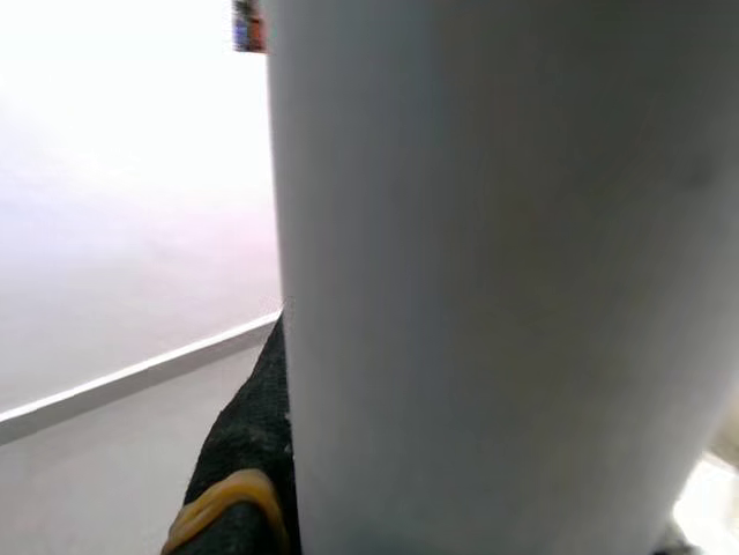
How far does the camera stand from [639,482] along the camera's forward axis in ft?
0.205

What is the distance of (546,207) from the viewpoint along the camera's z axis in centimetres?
4.9

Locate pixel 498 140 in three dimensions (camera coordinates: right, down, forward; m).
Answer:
(0.013, -0.014, 0.049)

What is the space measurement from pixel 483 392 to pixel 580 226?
0.071 ft

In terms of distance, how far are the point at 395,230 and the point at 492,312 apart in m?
0.014

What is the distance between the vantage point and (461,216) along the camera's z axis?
0.050m

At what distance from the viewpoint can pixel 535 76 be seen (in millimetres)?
47

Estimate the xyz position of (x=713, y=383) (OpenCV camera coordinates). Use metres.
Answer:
(0.043, 0.014, 0.059)

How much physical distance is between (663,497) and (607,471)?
14 mm

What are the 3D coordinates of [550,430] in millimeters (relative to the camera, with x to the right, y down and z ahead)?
(22, 19, 56)

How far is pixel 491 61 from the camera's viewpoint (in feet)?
0.154

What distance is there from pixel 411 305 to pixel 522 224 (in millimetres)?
15

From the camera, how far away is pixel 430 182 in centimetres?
5.0

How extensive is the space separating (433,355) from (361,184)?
21 millimetres

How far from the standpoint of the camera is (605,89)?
48 mm

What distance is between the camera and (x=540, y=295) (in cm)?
5.1

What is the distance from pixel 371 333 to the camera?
0.056 meters

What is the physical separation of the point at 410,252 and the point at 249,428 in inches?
1.51
